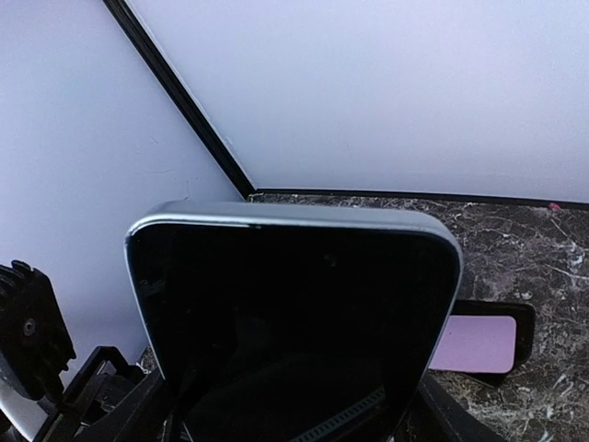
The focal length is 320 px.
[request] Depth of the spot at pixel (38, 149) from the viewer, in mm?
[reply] 463 mm
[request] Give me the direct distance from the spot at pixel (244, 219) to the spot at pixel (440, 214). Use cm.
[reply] 52.6 cm
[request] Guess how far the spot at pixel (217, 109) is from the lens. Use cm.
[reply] 69.4 cm
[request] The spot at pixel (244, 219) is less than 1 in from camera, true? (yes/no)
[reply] No
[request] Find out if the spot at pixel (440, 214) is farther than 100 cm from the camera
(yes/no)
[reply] No
